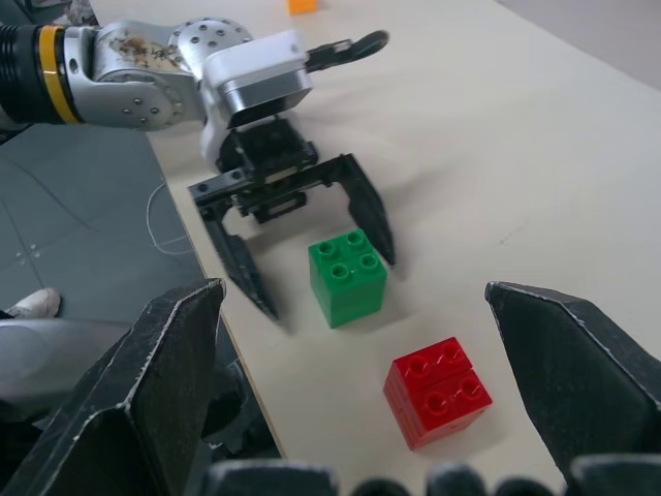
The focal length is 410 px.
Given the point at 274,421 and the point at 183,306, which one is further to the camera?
the point at 274,421

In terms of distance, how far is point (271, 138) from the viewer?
0.222 meters

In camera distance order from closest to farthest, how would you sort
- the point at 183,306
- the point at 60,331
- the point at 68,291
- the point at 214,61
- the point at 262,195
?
the point at 183,306 → the point at 214,61 → the point at 262,195 → the point at 60,331 → the point at 68,291

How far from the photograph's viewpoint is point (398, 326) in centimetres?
22.1

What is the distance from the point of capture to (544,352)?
7.9 cm

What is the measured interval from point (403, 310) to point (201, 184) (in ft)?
0.426

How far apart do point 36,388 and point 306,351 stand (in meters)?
0.289

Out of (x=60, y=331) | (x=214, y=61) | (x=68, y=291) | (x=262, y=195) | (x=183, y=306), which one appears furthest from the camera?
(x=68, y=291)

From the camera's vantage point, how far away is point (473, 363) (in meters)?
0.208

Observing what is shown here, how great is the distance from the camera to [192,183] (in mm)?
292

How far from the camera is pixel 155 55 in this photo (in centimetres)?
24.0

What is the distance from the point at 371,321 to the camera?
224 mm

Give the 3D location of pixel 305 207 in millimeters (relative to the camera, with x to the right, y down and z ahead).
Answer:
(-14, -28, 272)

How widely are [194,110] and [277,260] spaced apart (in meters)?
0.113

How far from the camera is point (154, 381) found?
0.063m

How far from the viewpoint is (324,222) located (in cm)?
26.4

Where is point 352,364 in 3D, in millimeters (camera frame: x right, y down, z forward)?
(13, 59, 210)

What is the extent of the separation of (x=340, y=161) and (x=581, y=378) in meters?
0.195

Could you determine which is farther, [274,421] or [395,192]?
[395,192]

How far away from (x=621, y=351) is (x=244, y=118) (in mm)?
185

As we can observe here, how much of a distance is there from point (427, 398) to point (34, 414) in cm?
36.1

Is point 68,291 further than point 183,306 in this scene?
Yes

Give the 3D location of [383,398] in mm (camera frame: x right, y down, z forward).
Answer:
(28, 73, 200)
